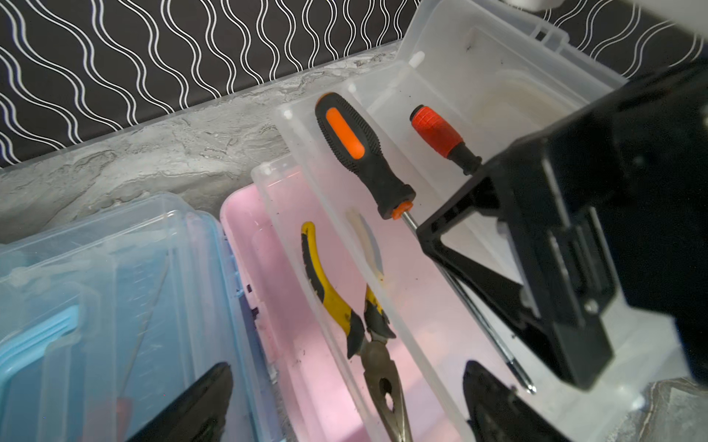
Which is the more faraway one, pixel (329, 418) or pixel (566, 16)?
Pixel (566, 16).
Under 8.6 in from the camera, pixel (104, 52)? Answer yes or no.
No.
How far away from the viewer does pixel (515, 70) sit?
About 7.1 in.
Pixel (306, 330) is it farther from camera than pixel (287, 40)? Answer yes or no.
No.
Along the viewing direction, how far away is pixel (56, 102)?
About 13.7 in.
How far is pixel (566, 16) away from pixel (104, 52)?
About 30.1 in.
